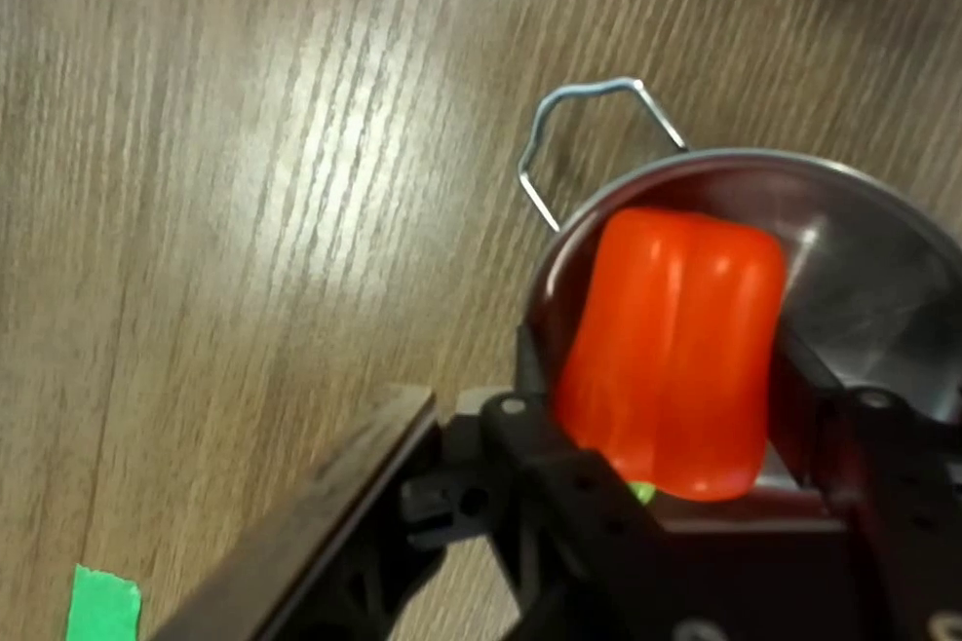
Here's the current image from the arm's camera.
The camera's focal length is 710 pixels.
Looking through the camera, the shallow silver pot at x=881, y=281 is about 168 millimetres away.
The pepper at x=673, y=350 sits 143 millimetres from the camera.
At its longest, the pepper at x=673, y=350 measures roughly 56 millimetres.
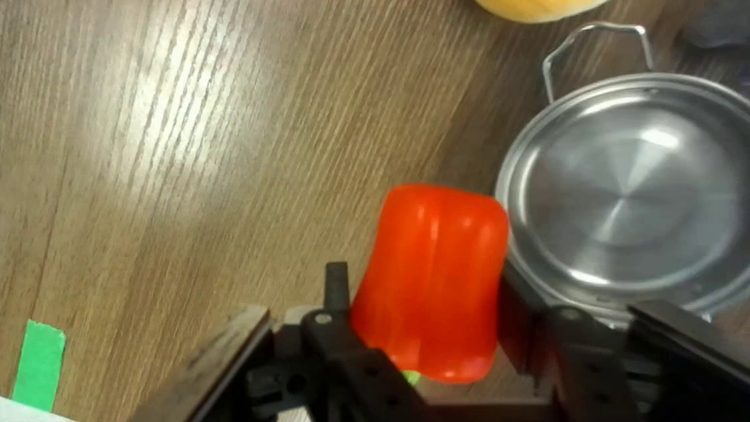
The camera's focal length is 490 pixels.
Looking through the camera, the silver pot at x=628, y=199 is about 235 millimetres away.
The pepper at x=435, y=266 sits 148 millimetres from the camera.
